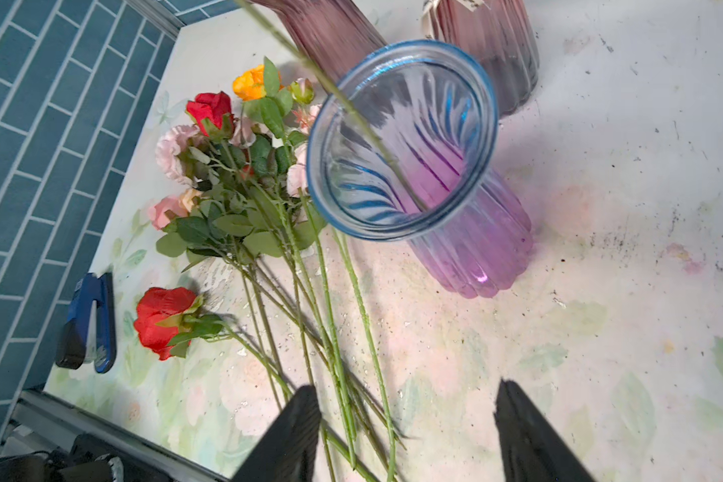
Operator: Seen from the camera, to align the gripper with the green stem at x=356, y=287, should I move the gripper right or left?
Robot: left
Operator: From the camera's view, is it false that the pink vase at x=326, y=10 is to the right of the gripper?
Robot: yes
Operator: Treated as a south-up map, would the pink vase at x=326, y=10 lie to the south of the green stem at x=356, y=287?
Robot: yes
